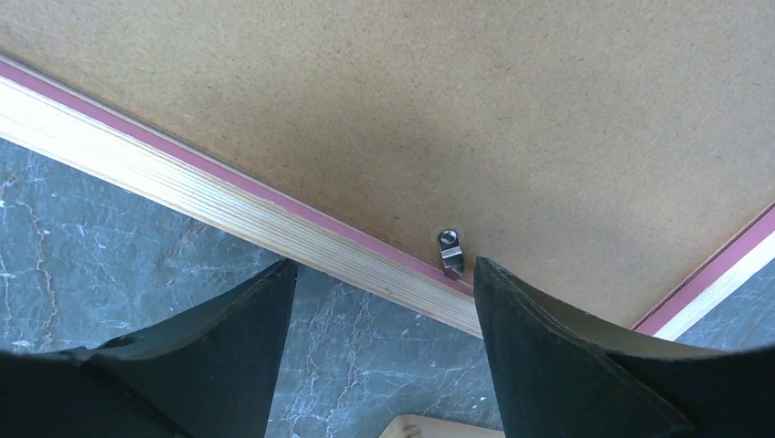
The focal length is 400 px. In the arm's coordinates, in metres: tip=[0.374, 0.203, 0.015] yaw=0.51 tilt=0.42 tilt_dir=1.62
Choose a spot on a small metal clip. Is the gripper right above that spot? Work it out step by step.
Small metal clip: at (451, 250)
Going straight down, the gripper lands at: (382, 265)
Error right in the image ≈ 0.025 m
Error up in the image ≈ 0.006 m
Image right, in the arm's axes = (cos(yaw), sin(yaw)) = (cos(0.51), sin(0.51)) = (0.873, 0.488)
Image up, in the arm's axes = (-sin(yaw), cos(yaw)) = (-0.488, 0.873)
Move = error right × image right + error up × image up = 0.025 × (0.873, 0.488) + 0.006 × (-0.488, 0.873) = (0.019, 0.017) m
New position = tip + move = (0.374, 0.203) + (0.019, 0.017) = (0.393, 0.220) m
Distance to move = √(0.019² + 0.017²) = 0.025 m
Lined up (within 0.02 m)? 0.025 ≥ 0.02, so no
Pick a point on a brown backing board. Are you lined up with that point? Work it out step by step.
Brown backing board: at (553, 127)
Going straight down, the gripper lands at: (382, 265)
Error right in the image ≈ 0.057 m
Error up in the image ≈ 0.051 m
Image right, in the arm's axes = (cos(yaw), sin(yaw)) = (cos(0.51), sin(0.51)) = (0.873, 0.488)
Image up, in the arm's axes = (-sin(yaw), cos(yaw)) = (-0.488, 0.873)
Move = error right × image right + error up × image up = 0.057 × (0.873, 0.488) + 0.051 × (-0.488, 0.873) = (0.025, 0.072) m
New position = tip + move = (0.374, 0.203) + (0.025, 0.072) = (0.399, 0.275) m
Distance to move = √(0.025² + 0.072²) = 0.076 m
Lined up (within 0.02 m)? 0.076 ≥ 0.02, so no
